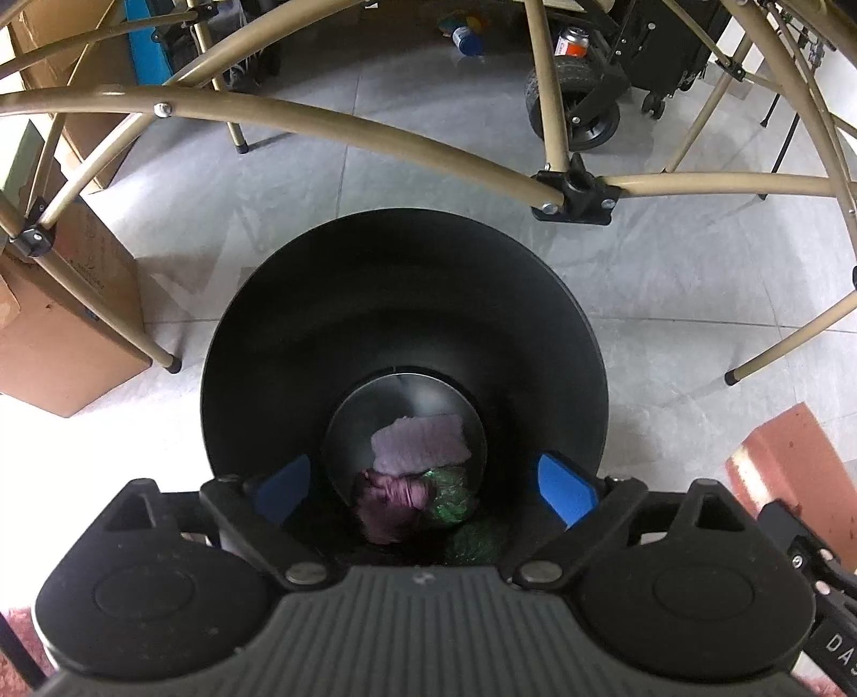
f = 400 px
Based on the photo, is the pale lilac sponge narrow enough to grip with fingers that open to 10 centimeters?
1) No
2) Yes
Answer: 2
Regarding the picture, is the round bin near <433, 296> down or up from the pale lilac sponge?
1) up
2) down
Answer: 1
